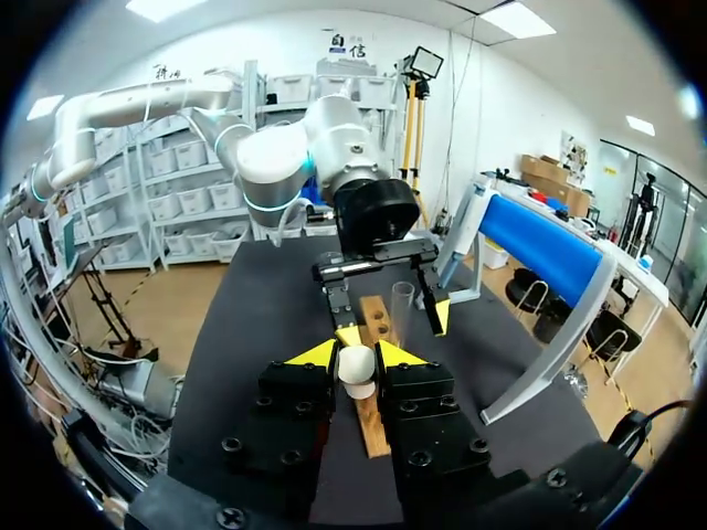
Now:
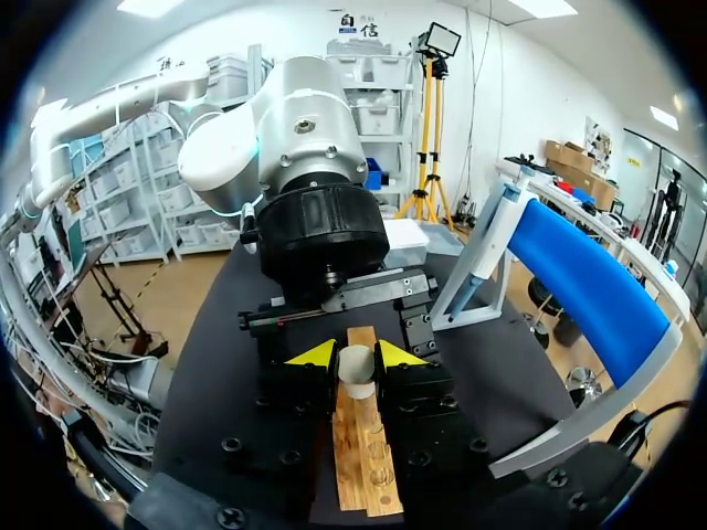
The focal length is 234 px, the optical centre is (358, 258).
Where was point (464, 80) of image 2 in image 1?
[444, 99]
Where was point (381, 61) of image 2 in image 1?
[368, 82]
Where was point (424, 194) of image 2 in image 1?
hidden
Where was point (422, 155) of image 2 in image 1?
[403, 170]
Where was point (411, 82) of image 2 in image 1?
[395, 102]
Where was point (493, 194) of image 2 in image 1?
[466, 194]
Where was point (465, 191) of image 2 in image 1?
[443, 205]
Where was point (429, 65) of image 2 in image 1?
[412, 86]
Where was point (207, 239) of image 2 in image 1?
[195, 249]
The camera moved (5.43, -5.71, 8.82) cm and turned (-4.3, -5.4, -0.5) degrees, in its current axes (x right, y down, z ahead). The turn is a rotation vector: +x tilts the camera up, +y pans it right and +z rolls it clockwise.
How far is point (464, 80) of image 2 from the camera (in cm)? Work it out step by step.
Match in image 1: (444, 99)
Lens distortion: too large to triangulate
Depth by eye ≈ 169.1 cm
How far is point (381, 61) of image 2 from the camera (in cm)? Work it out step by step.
Match in image 1: (368, 82)
Lens distortion: too large to triangulate
Depth by eye ≈ 122.3 cm
